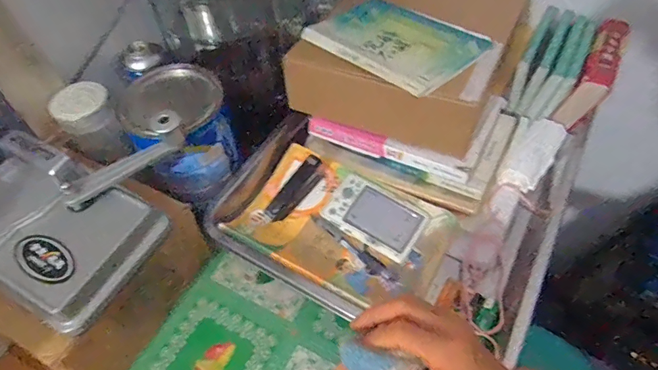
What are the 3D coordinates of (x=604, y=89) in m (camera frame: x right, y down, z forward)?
(0.356, -0.124, 0.541)

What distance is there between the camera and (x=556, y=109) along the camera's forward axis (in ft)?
1.991

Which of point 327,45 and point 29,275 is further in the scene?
point 327,45

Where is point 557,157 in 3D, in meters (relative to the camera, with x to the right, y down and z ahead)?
(0.318, -0.038, 0.577)

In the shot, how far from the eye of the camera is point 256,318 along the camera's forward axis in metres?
0.508

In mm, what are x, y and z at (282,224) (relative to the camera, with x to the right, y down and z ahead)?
(-63, 54, 546)

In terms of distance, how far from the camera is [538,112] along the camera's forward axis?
62.6 cm

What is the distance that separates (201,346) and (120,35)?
0.411 metres

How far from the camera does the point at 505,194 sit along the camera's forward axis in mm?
561

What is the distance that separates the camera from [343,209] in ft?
1.800

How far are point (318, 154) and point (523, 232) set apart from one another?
11.68 inches

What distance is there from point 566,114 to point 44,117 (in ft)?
2.293

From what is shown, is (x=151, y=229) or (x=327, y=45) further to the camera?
(x=327, y=45)

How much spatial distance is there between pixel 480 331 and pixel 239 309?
0.949ft

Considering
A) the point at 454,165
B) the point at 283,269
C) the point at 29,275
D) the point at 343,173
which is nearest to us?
the point at 29,275

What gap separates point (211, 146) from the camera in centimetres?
50.9

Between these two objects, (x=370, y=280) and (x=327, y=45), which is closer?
(x=370, y=280)

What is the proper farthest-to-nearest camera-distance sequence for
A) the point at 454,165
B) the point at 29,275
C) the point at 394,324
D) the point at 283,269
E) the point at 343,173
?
1. the point at 343,173
2. the point at 454,165
3. the point at 283,269
4. the point at 29,275
5. the point at 394,324

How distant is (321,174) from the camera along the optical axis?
579 mm

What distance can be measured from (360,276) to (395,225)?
0.083m

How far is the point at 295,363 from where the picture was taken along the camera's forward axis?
47.6cm

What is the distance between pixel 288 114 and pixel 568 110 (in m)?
0.403

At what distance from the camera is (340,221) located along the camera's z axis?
540 millimetres
